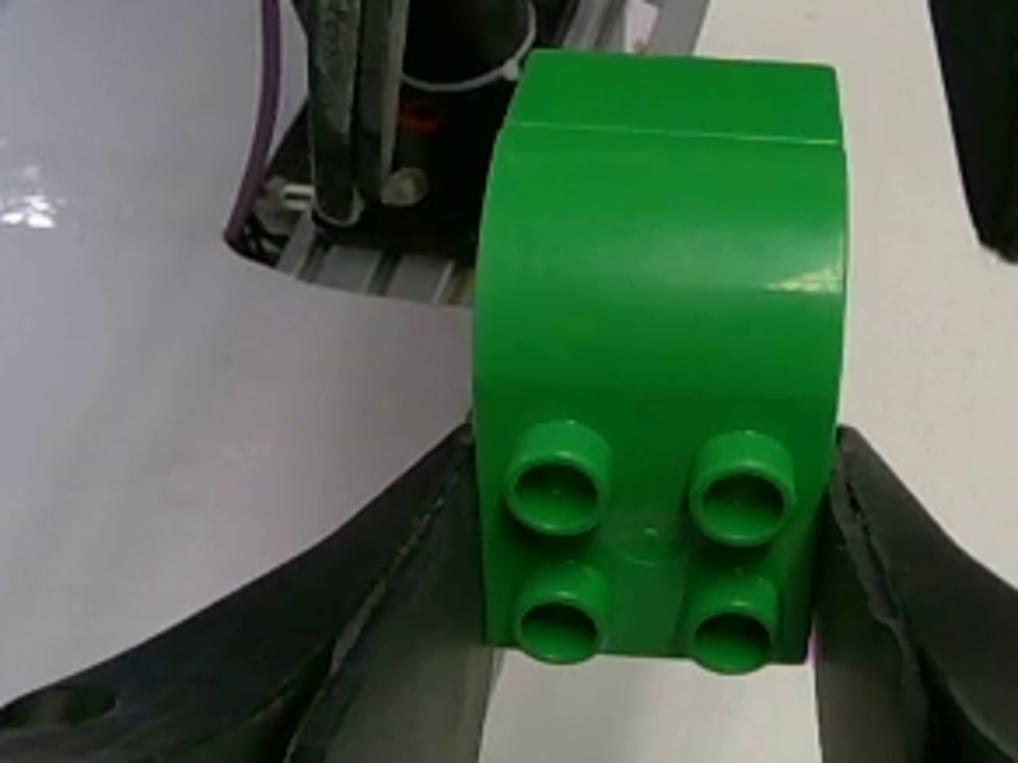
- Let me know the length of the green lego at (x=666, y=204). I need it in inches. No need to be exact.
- 2 in.
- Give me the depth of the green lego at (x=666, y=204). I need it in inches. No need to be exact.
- 5 in.
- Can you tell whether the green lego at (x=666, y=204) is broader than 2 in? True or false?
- False.
